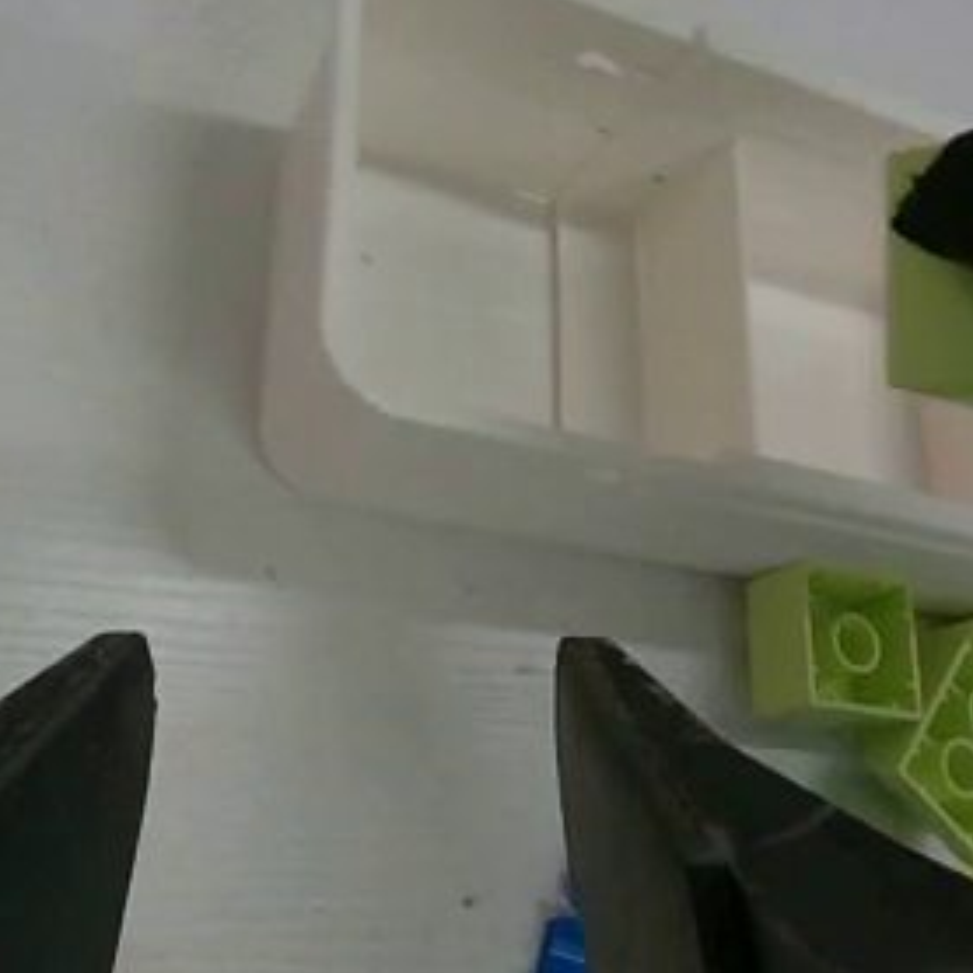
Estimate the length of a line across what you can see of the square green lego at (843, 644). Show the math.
Real size ≈ 3.7 cm
Edges: (750, 644), (915, 644)
Apparent size = 915 - 750 = 165 px
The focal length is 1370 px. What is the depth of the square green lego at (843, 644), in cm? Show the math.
Depth = focal length * real size / apparent size = 1370 * 3.7 / 165 = 30.7 cm
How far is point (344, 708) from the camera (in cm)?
26.5
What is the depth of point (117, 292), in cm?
27.0
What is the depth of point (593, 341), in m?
0.314
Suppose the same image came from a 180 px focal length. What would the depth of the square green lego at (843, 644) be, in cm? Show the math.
Depth = focal length * real size / apparent size = 180 * 3.7 / 165 = 4.0 cm
